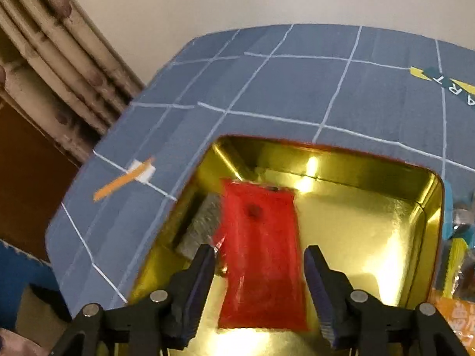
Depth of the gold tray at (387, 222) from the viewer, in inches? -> 6.2 in.
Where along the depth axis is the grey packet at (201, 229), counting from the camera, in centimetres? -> 17.8 cm.
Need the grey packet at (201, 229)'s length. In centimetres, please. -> 5.5 cm.
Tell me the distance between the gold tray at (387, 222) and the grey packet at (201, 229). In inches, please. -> 5.6 in.
